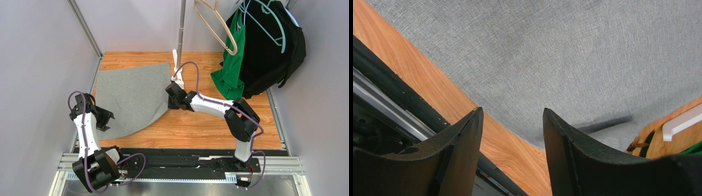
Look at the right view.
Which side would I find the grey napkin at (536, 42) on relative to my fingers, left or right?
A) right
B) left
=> A)
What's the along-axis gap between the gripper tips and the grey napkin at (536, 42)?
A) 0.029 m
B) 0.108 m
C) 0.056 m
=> B)
